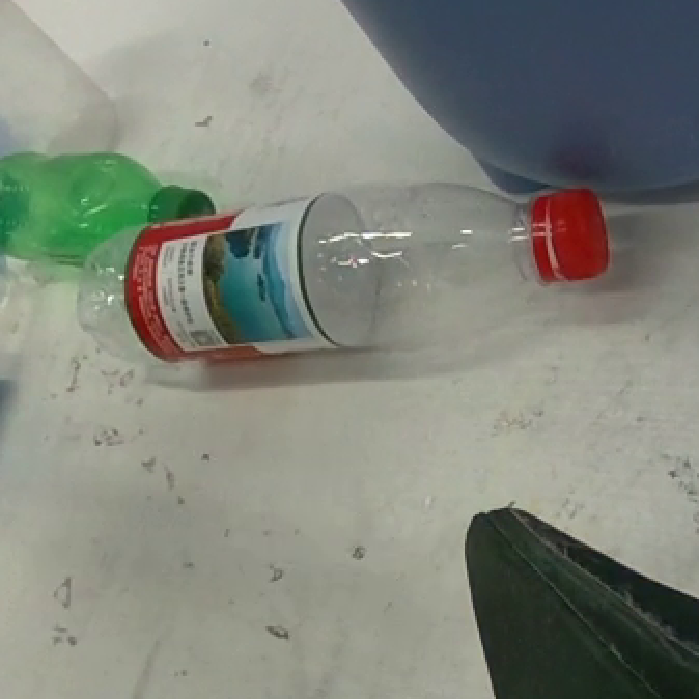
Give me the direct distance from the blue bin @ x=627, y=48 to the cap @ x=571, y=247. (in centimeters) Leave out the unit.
7

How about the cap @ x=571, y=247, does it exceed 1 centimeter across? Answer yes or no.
Yes

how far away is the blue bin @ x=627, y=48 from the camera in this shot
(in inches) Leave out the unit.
10

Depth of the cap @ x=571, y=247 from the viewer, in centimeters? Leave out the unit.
30

